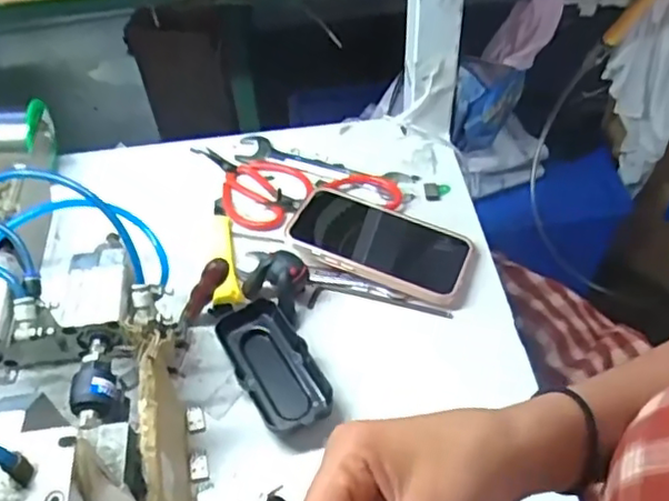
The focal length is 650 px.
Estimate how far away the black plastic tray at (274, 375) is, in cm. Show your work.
Edge pixels: (240, 307), (309, 426)
True size ~ 10.1 cm
Size in pixels = sqrt((309 - 240)**2 + (426 - 307)**2) = 138 px
Distance from the camera = focal length * true size / size in pixels = 650 * 10.1 / 138 = 47.6 cm
